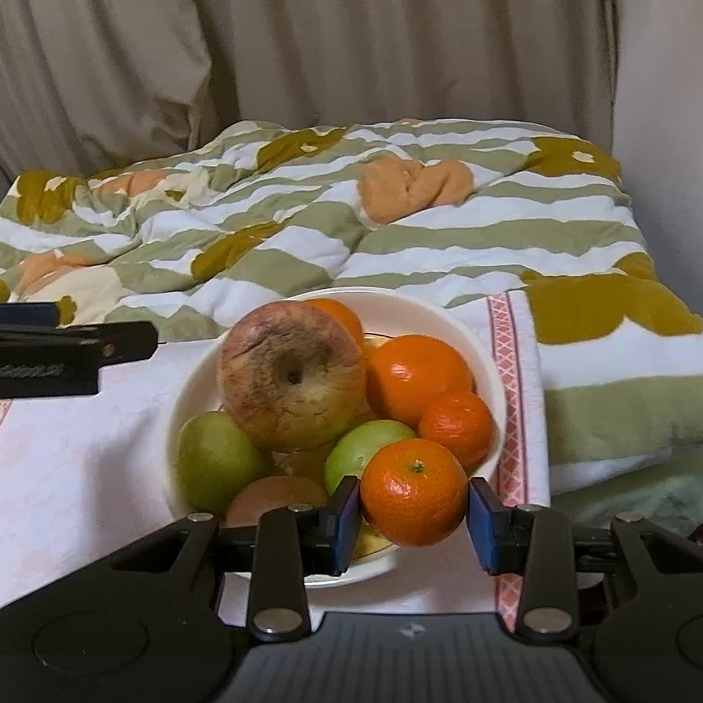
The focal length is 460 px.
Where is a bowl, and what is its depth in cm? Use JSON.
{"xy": [385, 312], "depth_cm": 30.4}
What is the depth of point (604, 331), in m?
0.425
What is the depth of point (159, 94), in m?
0.979
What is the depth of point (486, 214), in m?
0.741
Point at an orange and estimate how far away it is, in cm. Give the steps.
Location: (412, 484)
Edges: (413, 439), (413, 545)
Apparent size = 545 - 439 = 106 px
Physical size ≈ 3.2 cm
Depth = focal length · physical size / apparent size = 460 · 3.2 / 106 = 13.9 cm
